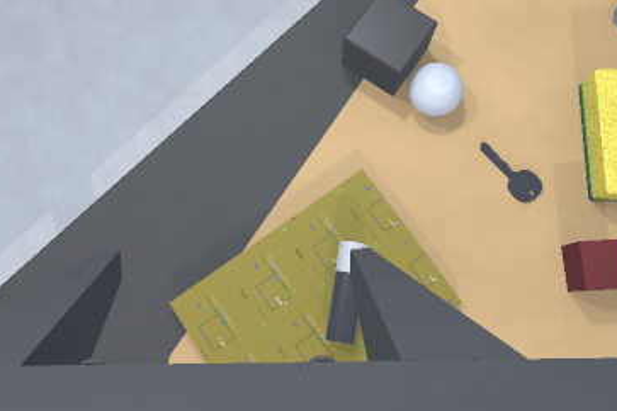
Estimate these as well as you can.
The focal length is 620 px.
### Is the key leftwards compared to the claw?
no

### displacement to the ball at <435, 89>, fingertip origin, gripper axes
right: 12.8 centimetres; up: 0.1 centimetres; forward: 29.4 centimetres

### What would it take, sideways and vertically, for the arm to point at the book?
right: 2.8 centimetres; down: 13.4 centimetres

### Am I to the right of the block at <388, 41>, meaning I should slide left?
no

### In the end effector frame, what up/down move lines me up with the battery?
down: 13.5 centimetres

